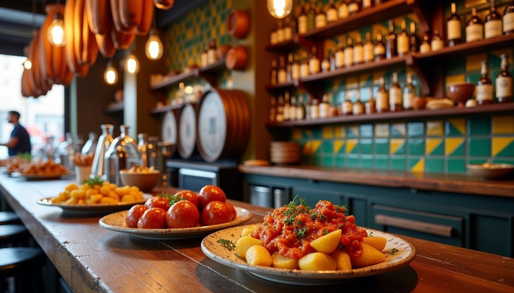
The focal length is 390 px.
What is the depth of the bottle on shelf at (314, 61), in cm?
334.6
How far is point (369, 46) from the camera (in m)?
2.887
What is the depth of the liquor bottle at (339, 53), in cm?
310.9
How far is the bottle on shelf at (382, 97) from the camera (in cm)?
280.7
